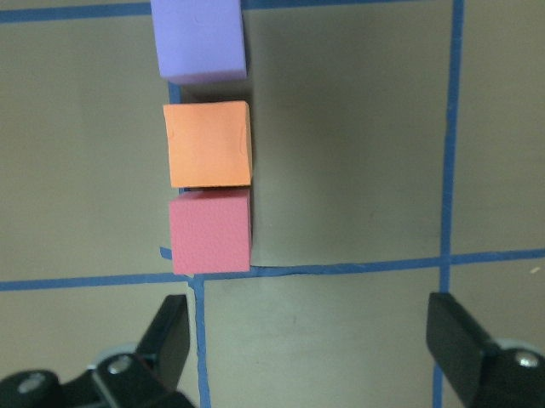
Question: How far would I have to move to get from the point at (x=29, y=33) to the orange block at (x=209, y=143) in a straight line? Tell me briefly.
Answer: 179 mm

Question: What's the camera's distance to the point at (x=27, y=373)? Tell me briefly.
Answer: Around 92 mm.

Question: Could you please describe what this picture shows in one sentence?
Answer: Seen from above between two black gripper fingers, a purple, an orange and a pink block are lined up on a greyish-beige surface marked with lines of blue tape.

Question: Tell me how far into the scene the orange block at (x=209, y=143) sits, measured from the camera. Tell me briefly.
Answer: Approximately 298 mm.

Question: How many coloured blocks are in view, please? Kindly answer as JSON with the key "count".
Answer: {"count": 3}

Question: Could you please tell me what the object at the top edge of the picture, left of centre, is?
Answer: A purple block

